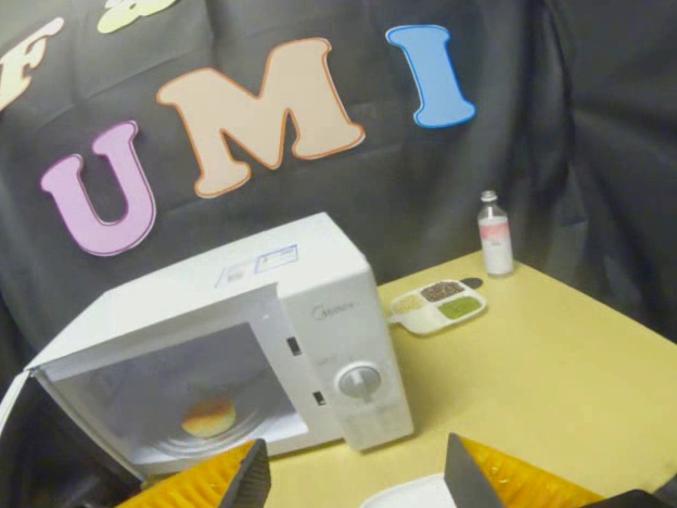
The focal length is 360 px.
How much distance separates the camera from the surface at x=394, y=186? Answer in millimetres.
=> Approx. 718 millimetres
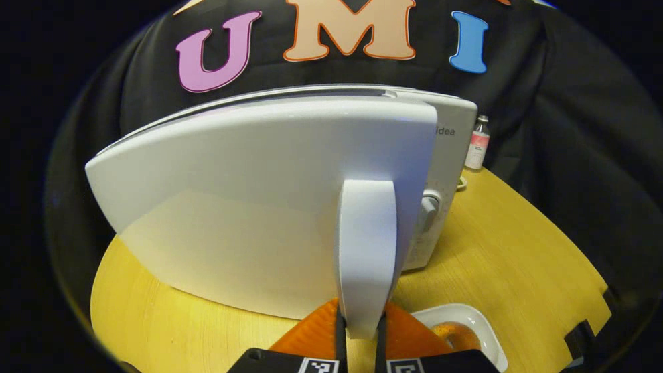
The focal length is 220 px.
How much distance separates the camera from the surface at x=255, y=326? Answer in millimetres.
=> Approx. 188 millimetres
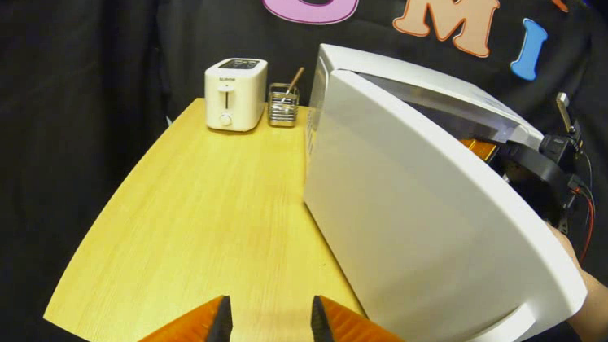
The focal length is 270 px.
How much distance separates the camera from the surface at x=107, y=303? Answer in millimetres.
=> Approx. 202 millimetres
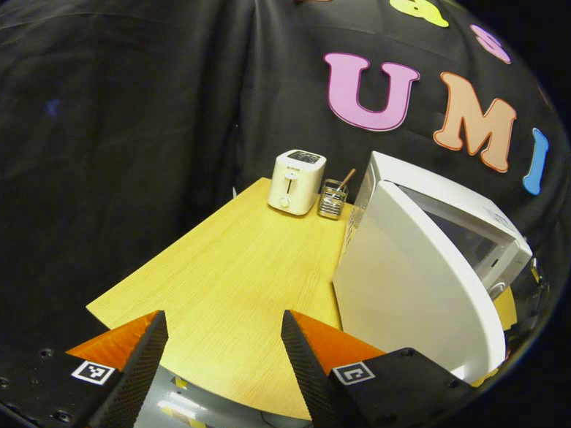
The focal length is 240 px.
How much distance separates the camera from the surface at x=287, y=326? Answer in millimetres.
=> Approx. 134 millimetres
